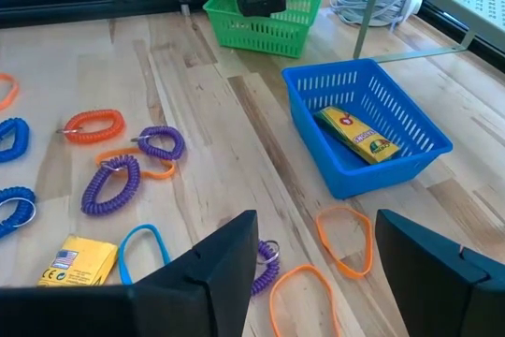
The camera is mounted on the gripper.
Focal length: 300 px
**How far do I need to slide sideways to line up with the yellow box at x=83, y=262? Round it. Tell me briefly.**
Best guess: 6 inches left.

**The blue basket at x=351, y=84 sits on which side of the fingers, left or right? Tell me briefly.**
Right, no doubt.

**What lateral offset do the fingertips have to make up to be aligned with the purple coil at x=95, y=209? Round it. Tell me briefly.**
7 inches left, more or less.

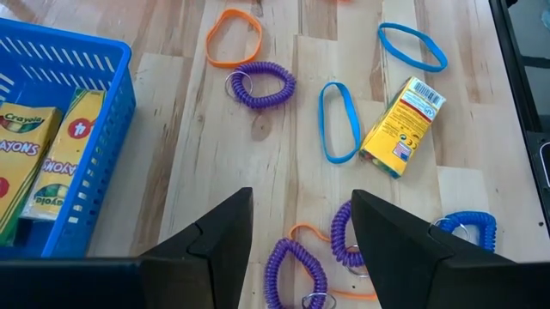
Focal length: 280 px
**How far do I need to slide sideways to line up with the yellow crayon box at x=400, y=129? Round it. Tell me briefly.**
Best guess: 4 inches right.

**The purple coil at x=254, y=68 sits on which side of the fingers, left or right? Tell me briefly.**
Left, no doubt.

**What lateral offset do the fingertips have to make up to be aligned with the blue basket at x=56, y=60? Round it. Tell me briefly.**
7 inches left, more or less.

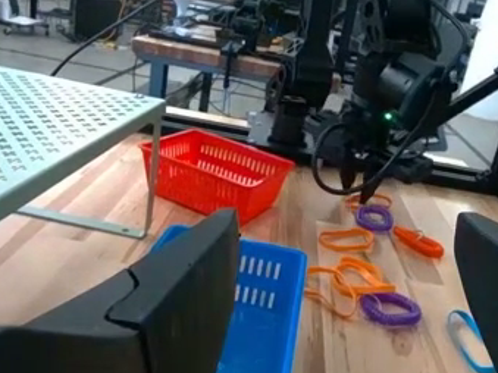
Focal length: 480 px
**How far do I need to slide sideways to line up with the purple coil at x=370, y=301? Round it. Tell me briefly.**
Best guess: 2 inches right.

